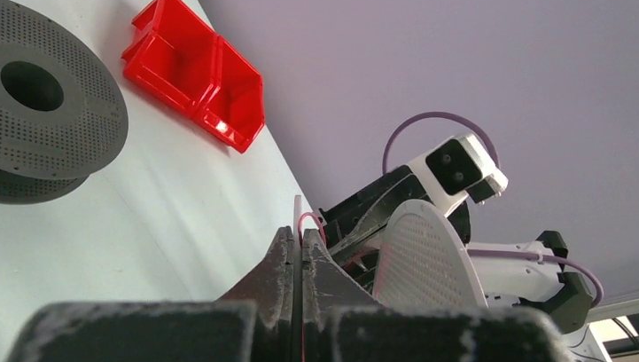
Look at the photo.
How far is the point at (513, 10) located from the point at (335, 216)? [millimeters]
=> 607 mm
How far is the point at (128, 52) located from the point at (232, 218)? [millimeters]
=> 298 mm
How far is the point at (434, 126) located from the point at (54, 51)? [millimeters]
=> 667 mm
What's the range from the camera to the point at (54, 51)? [millimeters]
=> 395 mm
camera to the point at (232, 218) distance pls
[millimeters]
=> 633 mm
Which of the point at (335, 216) and the point at (513, 10) is at the greater distance from the camera?
=> the point at (513, 10)
Depth estimate for the point at (128, 52), please. [millimeters]
=> 549 mm
What is the distance between the camera and the point at (552, 276)? [millimeters]
=> 462 mm
